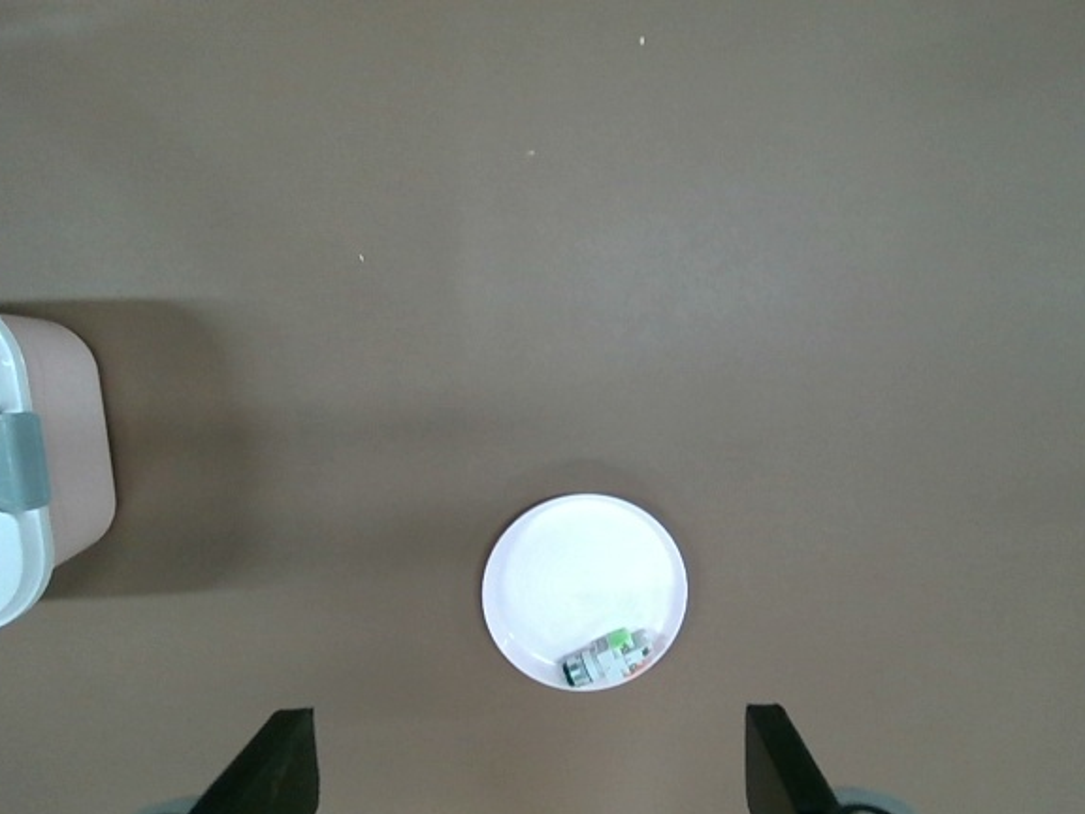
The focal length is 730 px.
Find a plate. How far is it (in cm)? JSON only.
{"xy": [584, 566], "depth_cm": 66.6}
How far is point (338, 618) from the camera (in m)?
0.667
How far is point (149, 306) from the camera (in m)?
0.613
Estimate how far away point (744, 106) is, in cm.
61.1
